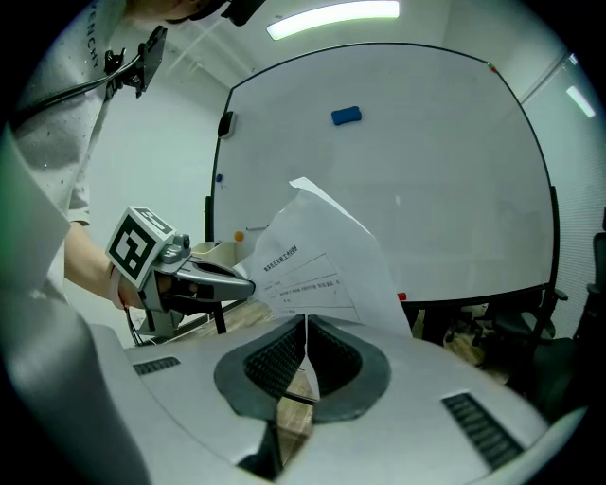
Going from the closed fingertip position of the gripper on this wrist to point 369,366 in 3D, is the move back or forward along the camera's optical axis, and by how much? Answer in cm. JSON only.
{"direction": "back", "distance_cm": 6.5}

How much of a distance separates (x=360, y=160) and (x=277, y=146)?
227 millimetres

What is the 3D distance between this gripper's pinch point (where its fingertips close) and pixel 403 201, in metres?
0.293

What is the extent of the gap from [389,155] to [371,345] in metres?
0.348

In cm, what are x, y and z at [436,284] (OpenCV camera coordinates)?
(27.9, 8.9, 23.9)

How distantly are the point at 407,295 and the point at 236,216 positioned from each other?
50.0 centimetres

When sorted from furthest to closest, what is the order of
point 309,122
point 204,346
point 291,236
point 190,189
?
point 190,189
point 309,122
point 291,236
point 204,346

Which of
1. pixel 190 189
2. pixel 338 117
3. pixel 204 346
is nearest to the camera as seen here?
pixel 204 346

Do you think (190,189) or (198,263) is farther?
(190,189)

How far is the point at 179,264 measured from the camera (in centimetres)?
14.5

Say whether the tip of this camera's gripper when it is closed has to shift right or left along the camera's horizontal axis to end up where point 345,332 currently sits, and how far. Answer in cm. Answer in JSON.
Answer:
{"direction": "right", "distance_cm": 2.9}

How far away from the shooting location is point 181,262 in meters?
0.151

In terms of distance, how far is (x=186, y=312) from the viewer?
0.157 meters

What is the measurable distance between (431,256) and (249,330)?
33.9 centimetres

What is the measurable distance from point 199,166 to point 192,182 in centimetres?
21.6

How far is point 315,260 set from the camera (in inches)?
5.04

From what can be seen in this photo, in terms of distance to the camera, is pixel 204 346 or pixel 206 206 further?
pixel 206 206

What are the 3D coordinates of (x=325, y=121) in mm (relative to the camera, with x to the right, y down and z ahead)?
(49, -313, 300)

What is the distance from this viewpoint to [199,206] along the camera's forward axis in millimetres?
1395

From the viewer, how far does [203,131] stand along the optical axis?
126.4cm

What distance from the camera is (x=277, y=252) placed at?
0.529ft

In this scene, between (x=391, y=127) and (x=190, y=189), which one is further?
(x=190, y=189)

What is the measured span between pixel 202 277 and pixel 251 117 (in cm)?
53.5

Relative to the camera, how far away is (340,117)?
27.6 centimetres

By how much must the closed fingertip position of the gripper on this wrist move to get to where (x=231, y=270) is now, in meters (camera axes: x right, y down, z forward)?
(-0.109, -0.011, 0.099)

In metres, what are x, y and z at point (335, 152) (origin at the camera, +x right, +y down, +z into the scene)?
(0.069, -0.213, 0.297)

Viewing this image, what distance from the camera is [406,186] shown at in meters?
0.252
